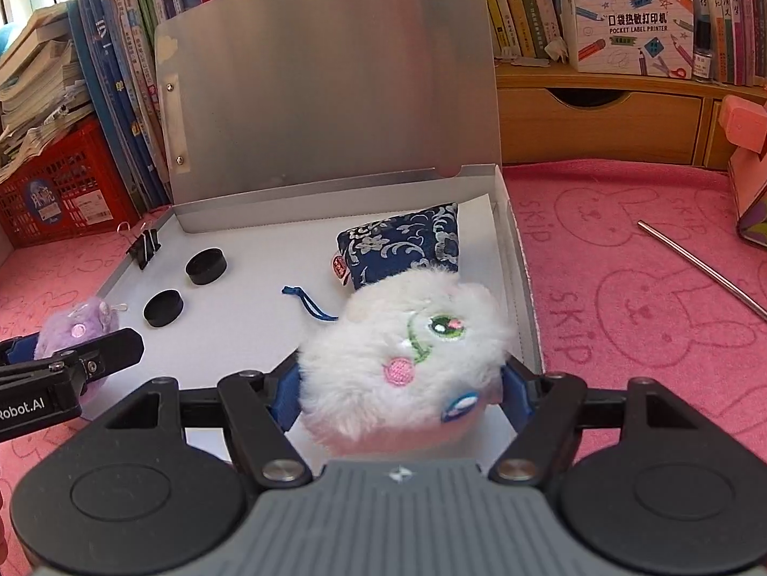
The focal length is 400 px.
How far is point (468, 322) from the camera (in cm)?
12.3
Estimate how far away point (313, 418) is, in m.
0.109
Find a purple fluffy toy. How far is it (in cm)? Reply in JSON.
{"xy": [94, 318], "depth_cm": 15.9}
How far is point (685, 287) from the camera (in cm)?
20.7
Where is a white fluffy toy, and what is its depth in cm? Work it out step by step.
Pixel: (407, 368)
Opposite edges: (300, 365), (506, 355)
Size in the image = sqrt((506 - 300)^2 + (365 - 355)^2) = 206 px
Physical size: about 6.3 cm
Distance = focal length * physical size / size in the image = 400 * 6.3 / 206 = 12.2 cm
